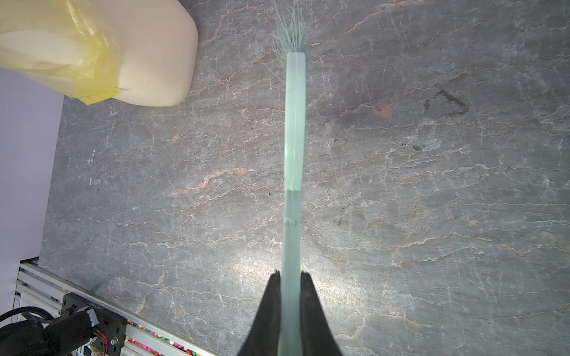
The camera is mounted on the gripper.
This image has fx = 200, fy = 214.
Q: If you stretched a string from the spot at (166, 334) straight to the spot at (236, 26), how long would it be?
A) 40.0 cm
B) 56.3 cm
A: B) 56.3 cm
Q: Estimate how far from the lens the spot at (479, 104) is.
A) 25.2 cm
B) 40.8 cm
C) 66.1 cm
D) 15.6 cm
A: A) 25.2 cm
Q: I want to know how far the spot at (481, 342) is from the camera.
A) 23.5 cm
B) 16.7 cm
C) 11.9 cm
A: A) 23.5 cm
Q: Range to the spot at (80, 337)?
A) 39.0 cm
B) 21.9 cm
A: A) 39.0 cm
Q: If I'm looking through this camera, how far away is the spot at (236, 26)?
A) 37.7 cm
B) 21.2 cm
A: A) 37.7 cm
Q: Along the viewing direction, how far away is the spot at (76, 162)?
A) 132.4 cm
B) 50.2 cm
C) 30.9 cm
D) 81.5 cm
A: B) 50.2 cm
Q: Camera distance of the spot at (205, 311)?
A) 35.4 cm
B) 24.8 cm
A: A) 35.4 cm
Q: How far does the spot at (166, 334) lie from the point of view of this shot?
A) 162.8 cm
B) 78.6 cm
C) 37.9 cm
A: C) 37.9 cm
